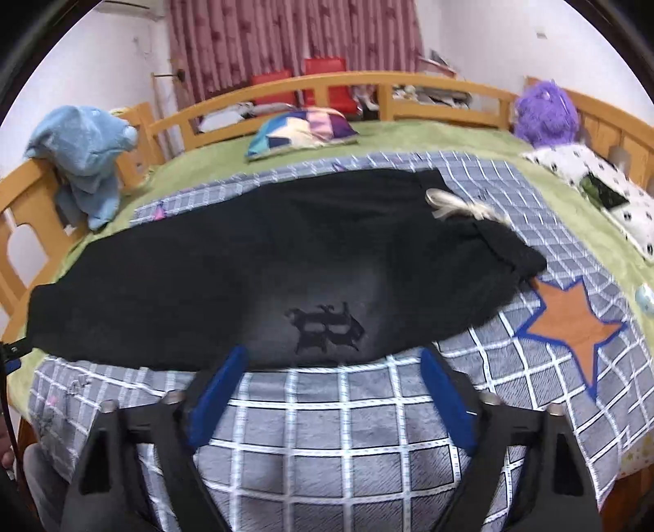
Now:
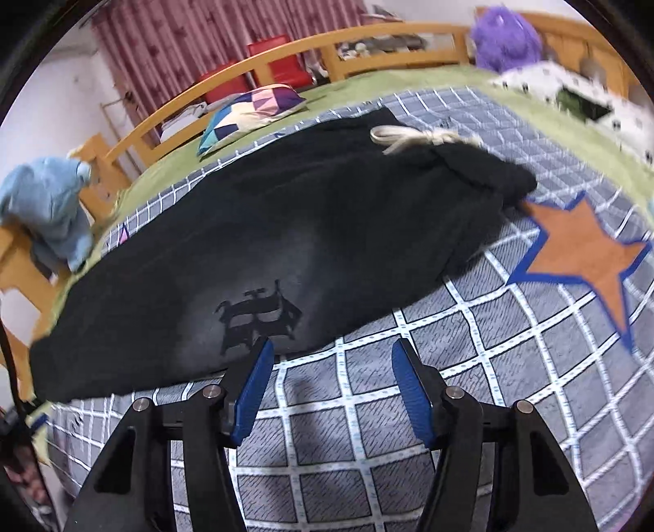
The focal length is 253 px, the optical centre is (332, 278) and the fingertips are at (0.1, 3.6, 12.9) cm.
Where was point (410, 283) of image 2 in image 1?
[446, 324]
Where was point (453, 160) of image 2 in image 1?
[488, 236]
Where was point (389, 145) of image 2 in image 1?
[439, 209]
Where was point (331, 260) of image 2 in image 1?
[390, 295]
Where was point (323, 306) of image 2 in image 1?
[381, 329]
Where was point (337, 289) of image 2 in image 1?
[393, 318]
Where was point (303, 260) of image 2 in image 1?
[367, 289]
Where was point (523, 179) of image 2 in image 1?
[537, 262]
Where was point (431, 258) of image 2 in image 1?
[463, 310]
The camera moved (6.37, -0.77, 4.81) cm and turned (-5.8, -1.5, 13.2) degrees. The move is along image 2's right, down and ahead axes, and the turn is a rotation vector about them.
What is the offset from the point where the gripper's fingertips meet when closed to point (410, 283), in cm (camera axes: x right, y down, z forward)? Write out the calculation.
Match in image 1: (446, 324)
Lens distortion: too large to triangulate
Estimated depth ≈ 15.8 cm
Right of the camera = (x − centre x) × depth / focal length = (410 − 332) × 15.8 / 253 = 4.9 cm
Down from the camera = (y − centre y) × depth / focal length = (283 − 278) × 15.8 / 253 = 0.3 cm
From the fingertips = (right, down, depth) − fingertips = (4.9, 0.3, 15.8) − (0.1, 3.6, 12.9) = (4.8, -3.3, 2.9) cm
Would closing now pinch that exact spot? no
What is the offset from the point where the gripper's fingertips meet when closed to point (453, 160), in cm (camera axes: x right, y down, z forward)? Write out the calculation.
Match in image 1: (488, 236)
Lens distortion: too large to triangulate
Estimated depth ≈ 20.2 cm
Right of the camera ≈ 11.5 cm
Down from the camera ≈ -11.2 cm
From the fingertips = (right, down, depth) − fingertips = (11.5, -11.2, 20.2) − (0.1, 3.6, 12.9) = (11.4, -14.8, 7.3) cm
Would closing now pinch that exact spot? no
